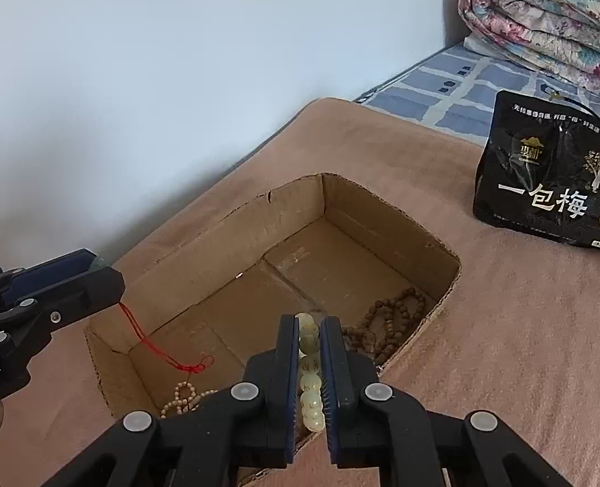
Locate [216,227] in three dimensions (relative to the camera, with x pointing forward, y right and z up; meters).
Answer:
(0.288, -0.071, 0.013)

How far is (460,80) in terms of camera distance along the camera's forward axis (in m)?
0.67

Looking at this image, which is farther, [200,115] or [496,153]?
[200,115]

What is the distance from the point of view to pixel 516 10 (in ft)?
2.09

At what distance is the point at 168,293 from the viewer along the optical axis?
0.28 metres

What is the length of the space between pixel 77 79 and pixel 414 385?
0.40 m

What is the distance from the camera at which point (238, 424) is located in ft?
0.22

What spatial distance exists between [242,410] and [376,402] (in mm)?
30

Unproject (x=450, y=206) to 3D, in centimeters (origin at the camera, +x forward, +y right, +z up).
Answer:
(36.8, 17.2, 4.2)

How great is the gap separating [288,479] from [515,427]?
17.3cm

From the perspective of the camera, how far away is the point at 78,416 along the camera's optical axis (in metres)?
0.24

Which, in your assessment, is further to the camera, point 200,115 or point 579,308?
point 200,115

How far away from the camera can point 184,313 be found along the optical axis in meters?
0.30

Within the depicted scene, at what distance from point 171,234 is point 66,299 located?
26.0 cm

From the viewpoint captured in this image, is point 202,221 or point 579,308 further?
point 202,221

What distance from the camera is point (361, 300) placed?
290 millimetres

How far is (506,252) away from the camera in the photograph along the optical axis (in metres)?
0.31

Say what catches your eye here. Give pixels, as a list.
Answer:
- pale bead bracelet [309,363]
